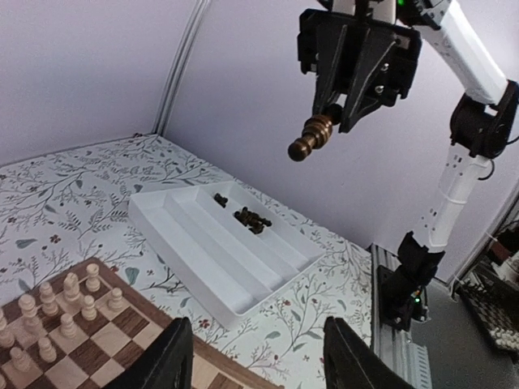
Is the board @ (109,342) on the left or right of the gripper as seen in the photo? left
I wonder which is closer to the gripper fingertips, the small pawn @ (89,312) or the white ridged rectangular tray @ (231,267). the small pawn
What's the depth to the board @ (109,342), in cm? roughly 21.3 cm
